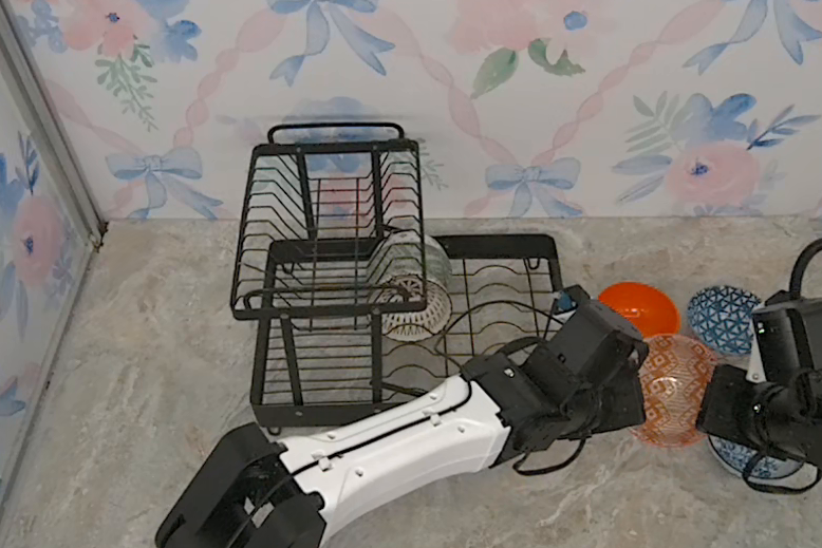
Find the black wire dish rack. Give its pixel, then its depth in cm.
(360, 309), 81.3 cm
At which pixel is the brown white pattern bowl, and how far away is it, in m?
(415, 326), 1.085 m
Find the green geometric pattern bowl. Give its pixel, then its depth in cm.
(430, 258), 110.4 cm
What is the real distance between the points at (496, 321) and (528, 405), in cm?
49.5
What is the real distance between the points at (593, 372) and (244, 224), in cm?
44.3
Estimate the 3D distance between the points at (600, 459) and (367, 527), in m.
0.298
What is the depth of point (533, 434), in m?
0.617
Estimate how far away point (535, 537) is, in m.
0.914
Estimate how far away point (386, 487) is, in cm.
53.4
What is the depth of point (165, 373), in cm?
105.6
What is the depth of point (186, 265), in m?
1.175
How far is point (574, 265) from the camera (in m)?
1.179
